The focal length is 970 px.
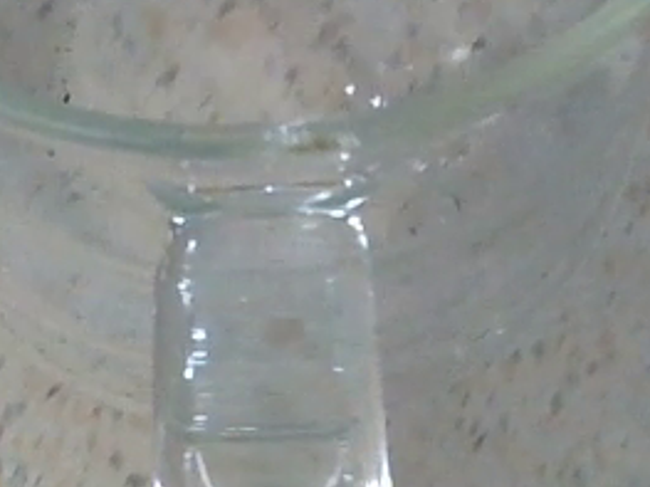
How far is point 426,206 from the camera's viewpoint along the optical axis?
0.16m

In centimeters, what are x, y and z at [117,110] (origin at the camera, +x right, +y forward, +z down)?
(-3.6, 16.3, -2.3)

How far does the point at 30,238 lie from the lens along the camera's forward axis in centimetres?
15.7

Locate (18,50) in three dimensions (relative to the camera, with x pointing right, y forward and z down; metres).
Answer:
(-0.053, 0.162, -0.033)

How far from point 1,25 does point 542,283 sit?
0.10 meters

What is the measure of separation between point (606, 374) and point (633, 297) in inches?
0.55

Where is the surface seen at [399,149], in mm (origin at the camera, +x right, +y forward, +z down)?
(12, 161, -16)

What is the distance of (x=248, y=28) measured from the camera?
166mm

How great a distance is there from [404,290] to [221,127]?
41mm

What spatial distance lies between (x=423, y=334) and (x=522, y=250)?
0.02 metres

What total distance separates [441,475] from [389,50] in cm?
7.3

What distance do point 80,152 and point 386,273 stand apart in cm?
5.4

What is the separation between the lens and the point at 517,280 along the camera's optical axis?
0.549ft

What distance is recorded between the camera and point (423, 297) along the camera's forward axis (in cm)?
16.3

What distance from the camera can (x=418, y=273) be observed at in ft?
0.53

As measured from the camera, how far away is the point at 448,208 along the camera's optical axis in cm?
16.3

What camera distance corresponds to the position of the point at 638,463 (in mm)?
169

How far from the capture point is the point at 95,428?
0.16 metres
